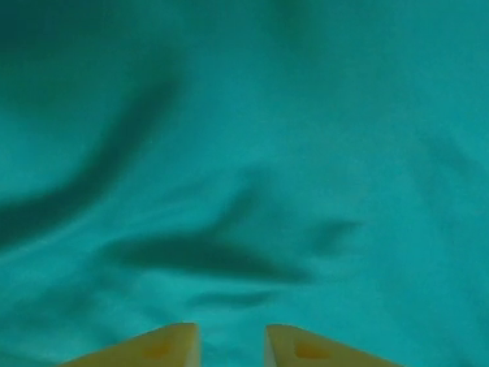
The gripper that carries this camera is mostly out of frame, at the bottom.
**What's the horizontal offset of the teal cloth at <130, 93> from the tool tip in this view (mm)? Answer in a sentence.**
Lining my fingers up with the teal cloth at <130, 93> takes a sideways move of 27 millimetres to the left.

**In gripper-forward terms, how far away is the teal cloth at <130, 93> from the tips (mm)? Answer in a sentence.**
Along where the gripper points, the separation between its tips and the teal cloth at <130, 93> is 57 millimetres.

